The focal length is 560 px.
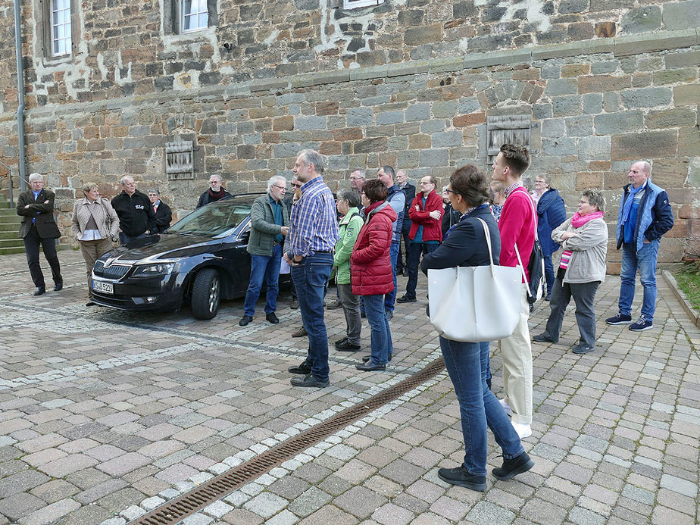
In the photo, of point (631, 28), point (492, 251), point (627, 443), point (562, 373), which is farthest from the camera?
point (631, 28)

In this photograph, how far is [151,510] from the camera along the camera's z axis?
8.98 feet

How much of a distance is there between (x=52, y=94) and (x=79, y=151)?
1847mm

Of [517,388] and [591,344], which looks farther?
[591,344]

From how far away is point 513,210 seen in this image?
3506mm

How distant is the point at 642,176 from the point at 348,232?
11.4 ft

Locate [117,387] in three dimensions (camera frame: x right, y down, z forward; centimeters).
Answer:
(-184, 99, 446)

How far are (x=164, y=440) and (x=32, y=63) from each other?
15.6 metres

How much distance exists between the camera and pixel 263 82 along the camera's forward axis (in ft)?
40.9

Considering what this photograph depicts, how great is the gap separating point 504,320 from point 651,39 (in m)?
8.57

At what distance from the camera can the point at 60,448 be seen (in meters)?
3.36

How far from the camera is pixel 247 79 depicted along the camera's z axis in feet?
41.5

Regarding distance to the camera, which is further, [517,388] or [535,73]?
[535,73]

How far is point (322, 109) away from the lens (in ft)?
39.2

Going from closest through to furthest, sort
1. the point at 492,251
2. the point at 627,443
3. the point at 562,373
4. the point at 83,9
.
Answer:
the point at 492,251, the point at 627,443, the point at 562,373, the point at 83,9

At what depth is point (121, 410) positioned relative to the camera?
3.99 metres

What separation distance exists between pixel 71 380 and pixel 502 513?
3.52 meters

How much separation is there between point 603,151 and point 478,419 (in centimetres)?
806

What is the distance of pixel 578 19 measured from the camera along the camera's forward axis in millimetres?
9688

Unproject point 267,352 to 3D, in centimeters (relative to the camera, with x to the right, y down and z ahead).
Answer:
(-84, 91, 567)

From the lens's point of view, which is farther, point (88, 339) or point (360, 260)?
point (88, 339)

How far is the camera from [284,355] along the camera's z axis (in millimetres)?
5562

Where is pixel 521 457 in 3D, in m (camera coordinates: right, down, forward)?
(0.94, 1.08, 3.10)
